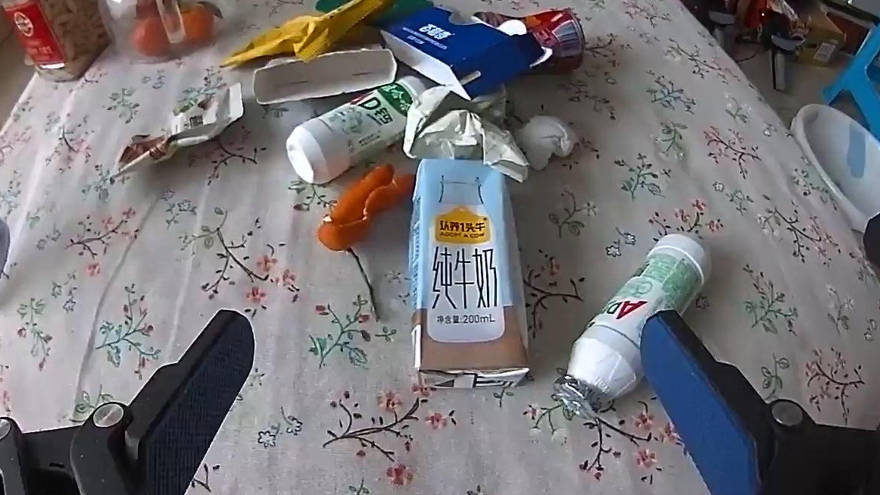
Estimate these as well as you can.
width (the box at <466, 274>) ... 5.3 centimeters
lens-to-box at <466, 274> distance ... 21.7 centimeters
